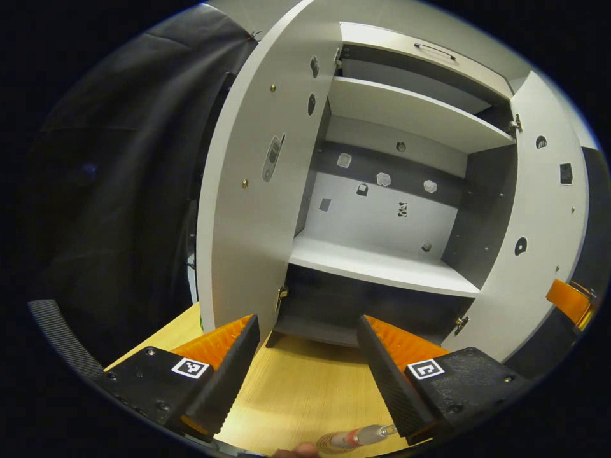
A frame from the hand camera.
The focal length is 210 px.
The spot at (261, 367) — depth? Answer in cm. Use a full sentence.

Looking through the camera, the spot at (261, 367) is about 40.2 cm away.

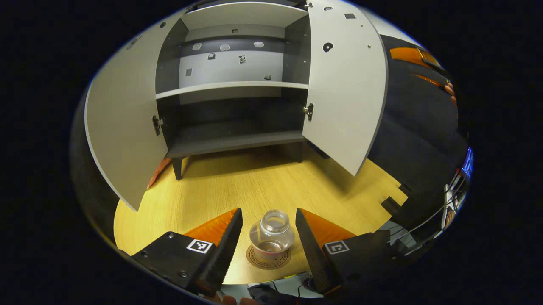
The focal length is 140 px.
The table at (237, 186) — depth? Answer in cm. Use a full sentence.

Looking through the camera, the table at (237, 186) is about 40.2 cm away.

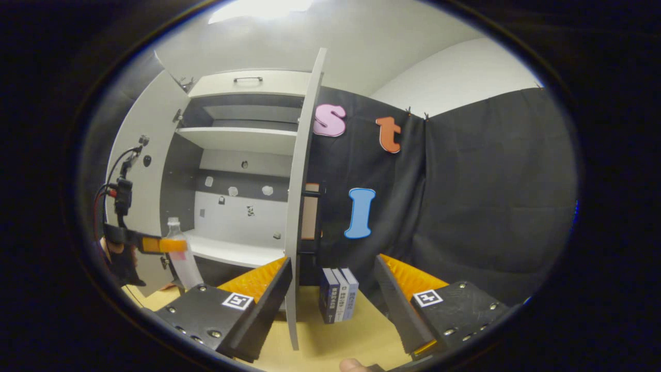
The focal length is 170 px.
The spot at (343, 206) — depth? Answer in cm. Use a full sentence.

Looking through the camera, the spot at (343, 206) is about 81.5 cm away.

